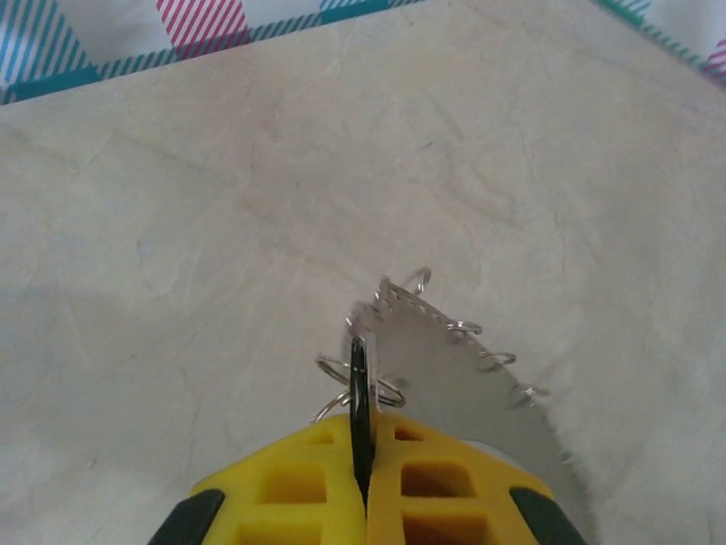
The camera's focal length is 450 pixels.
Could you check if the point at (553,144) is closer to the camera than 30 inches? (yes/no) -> yes
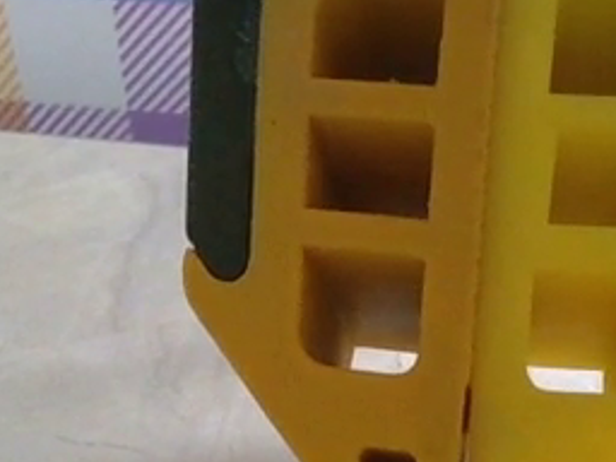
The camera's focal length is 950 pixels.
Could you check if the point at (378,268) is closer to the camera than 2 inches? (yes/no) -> no
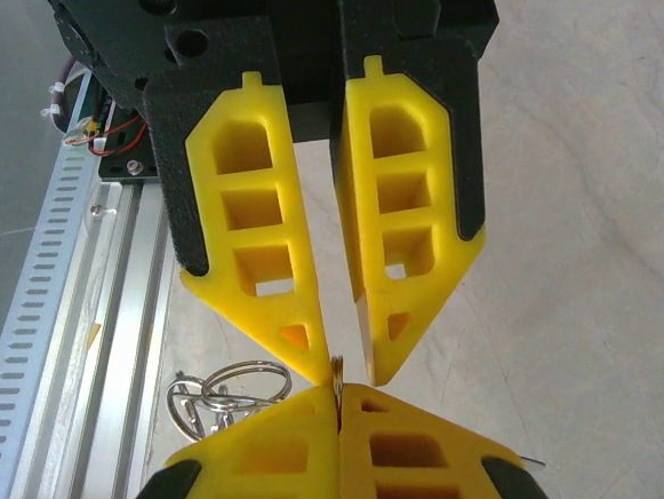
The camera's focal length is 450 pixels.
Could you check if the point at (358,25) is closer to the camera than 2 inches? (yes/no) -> no
